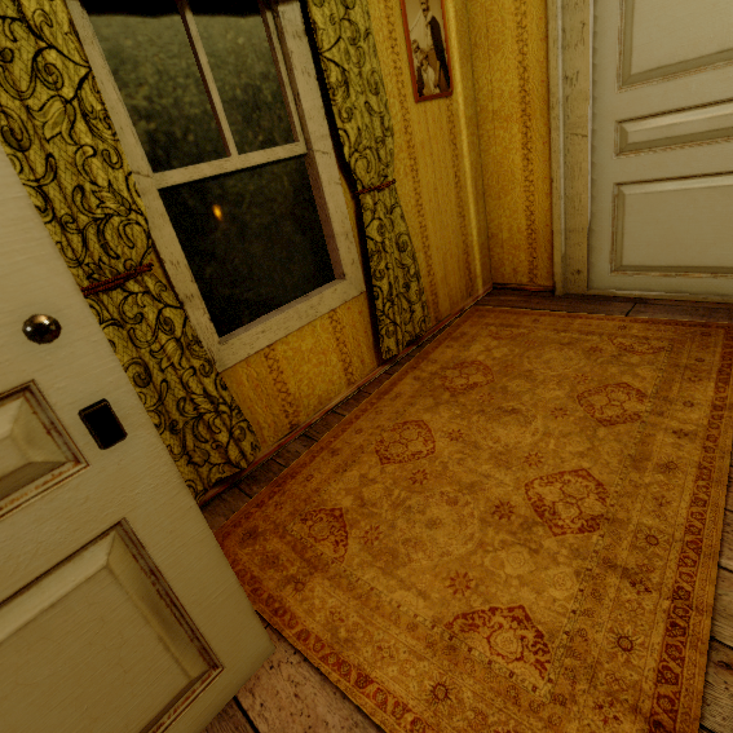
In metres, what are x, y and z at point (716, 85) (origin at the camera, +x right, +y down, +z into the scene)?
(1.88, -1.51, 2.20)

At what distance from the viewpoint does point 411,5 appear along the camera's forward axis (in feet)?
7.75

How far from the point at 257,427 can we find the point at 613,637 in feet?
5.41

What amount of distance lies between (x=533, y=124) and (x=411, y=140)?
924mm

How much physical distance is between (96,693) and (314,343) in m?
1.66

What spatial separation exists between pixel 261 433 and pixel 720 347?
2473mm

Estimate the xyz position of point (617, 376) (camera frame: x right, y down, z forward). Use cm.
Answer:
(131, 5, 221)

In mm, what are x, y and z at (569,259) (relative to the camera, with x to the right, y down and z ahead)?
(1522, -812, 3115)

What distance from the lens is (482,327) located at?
3.03 meters

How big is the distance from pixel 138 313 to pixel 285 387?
87 centimetres

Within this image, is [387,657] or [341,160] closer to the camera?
[387,657]

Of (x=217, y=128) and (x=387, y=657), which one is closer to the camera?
(x=387, y=657)

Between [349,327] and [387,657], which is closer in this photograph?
[387,657]

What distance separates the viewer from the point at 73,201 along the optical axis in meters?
1.34

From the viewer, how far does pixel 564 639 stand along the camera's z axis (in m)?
1.23

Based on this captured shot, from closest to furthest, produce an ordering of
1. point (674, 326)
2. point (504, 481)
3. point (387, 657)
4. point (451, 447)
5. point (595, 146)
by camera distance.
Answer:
point (387, 657), point (504, 481), point (451, 447), point (674, 326), point (595, 146)

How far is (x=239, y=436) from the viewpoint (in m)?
1.97

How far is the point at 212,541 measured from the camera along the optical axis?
111 cm

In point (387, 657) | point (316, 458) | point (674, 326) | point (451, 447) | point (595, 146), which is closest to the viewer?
point (387, 657)

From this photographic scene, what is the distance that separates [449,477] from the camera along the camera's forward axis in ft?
6.07

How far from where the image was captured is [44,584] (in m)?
0.86

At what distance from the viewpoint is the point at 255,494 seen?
2.05 m

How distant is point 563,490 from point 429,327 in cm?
151
